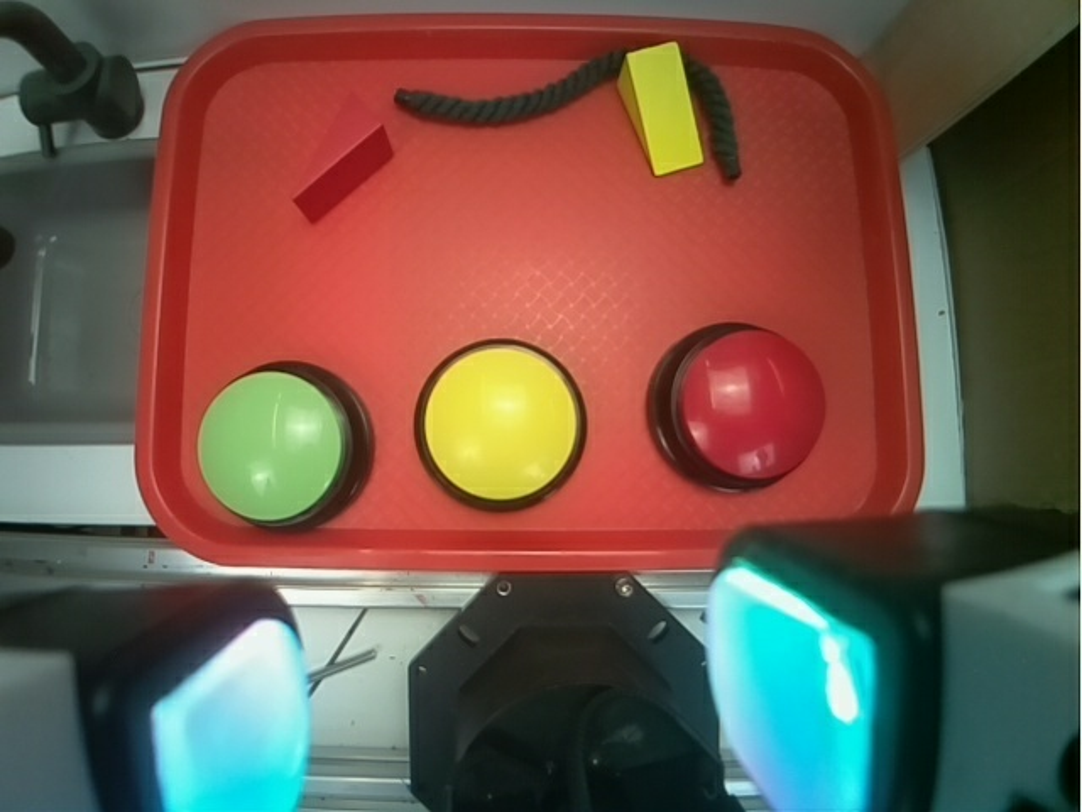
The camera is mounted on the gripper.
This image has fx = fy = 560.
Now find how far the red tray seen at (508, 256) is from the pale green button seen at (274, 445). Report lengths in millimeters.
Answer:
about 154 millimeters
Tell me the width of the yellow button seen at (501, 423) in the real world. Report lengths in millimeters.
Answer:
about 80 millimeters
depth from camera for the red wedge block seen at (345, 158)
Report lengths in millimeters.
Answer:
about 278 millimeters
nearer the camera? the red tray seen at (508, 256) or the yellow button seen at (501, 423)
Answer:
the yellow button
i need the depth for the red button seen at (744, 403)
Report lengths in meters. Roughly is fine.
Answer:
about 0.27 meters
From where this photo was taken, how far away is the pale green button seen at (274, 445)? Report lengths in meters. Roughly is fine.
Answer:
about 0.26 meters
